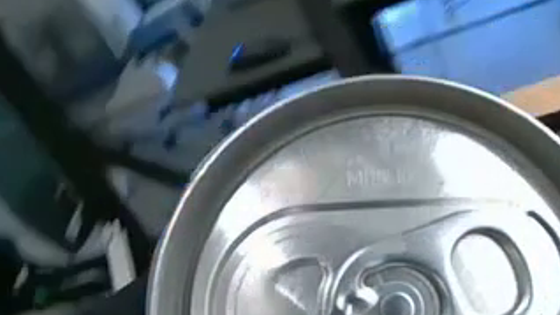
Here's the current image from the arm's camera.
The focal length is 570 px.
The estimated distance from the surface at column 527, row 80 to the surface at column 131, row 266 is 205 centimeters.
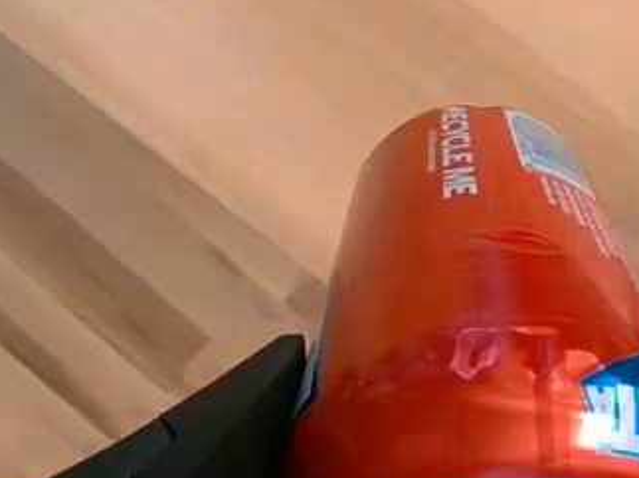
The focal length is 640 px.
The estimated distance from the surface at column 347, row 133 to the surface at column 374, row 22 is 4 centimeters.
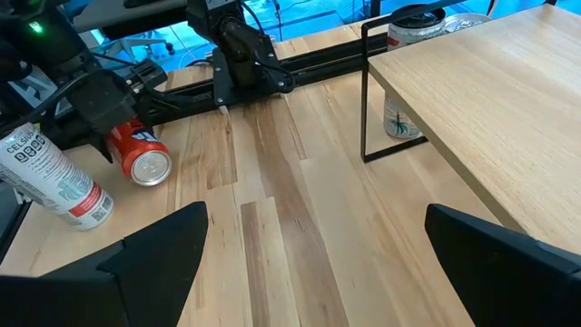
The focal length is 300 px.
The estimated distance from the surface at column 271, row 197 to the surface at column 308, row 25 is 247 centimeters.
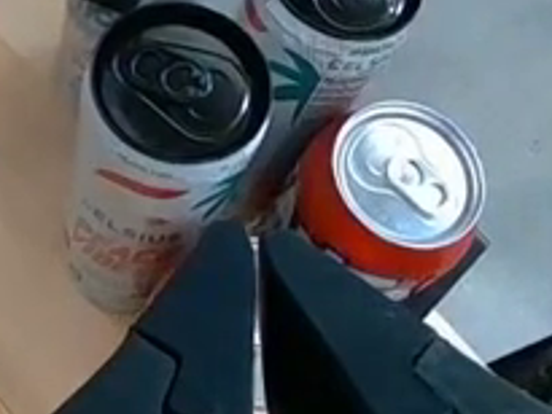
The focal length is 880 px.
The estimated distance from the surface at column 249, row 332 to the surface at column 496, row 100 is 173 centimeters.
